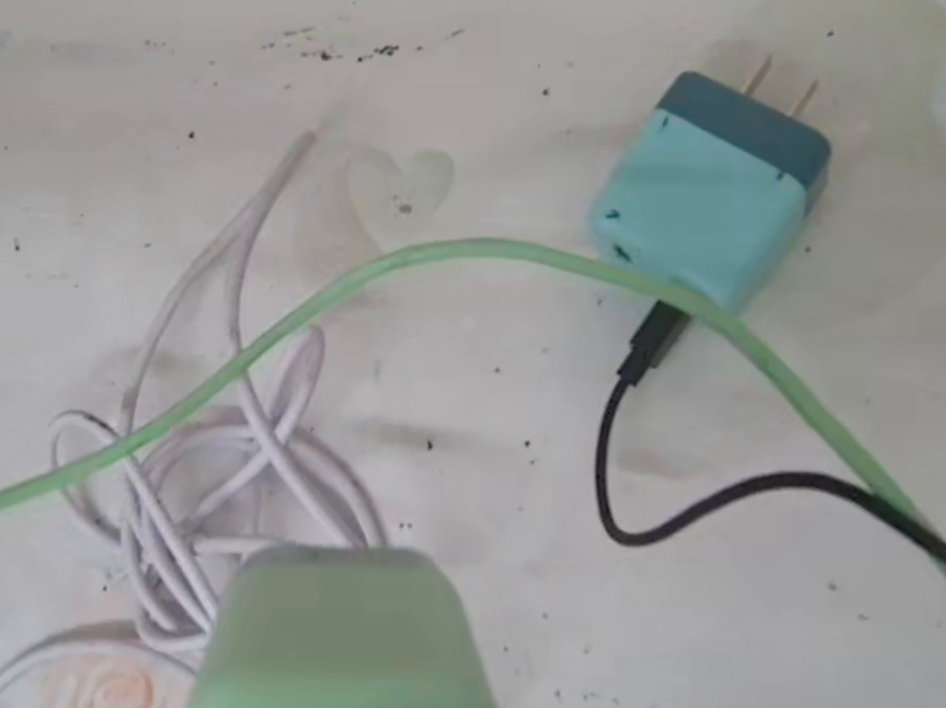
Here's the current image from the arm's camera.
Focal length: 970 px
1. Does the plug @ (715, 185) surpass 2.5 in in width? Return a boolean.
False
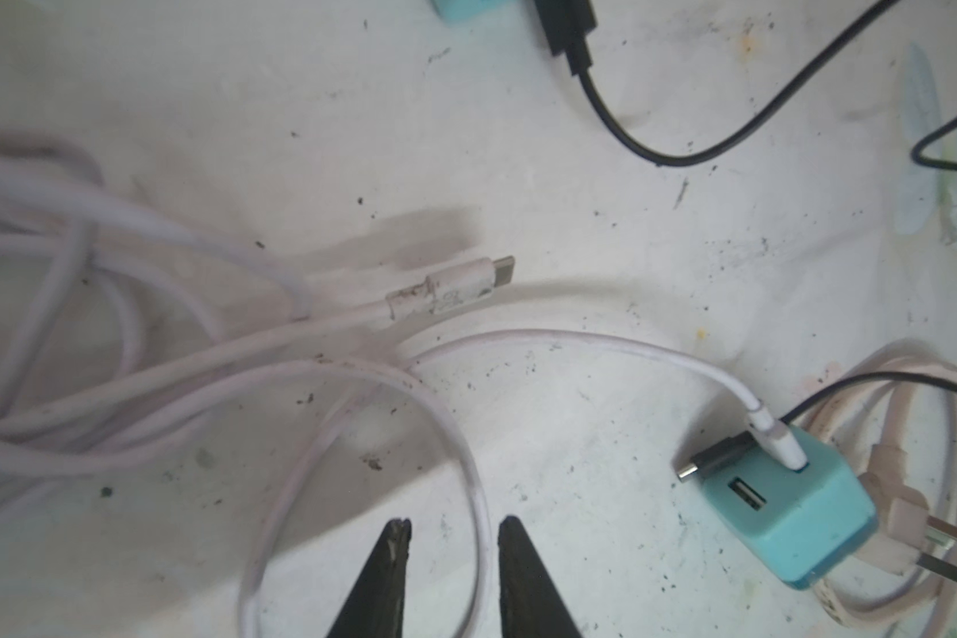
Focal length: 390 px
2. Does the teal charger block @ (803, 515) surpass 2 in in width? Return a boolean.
False
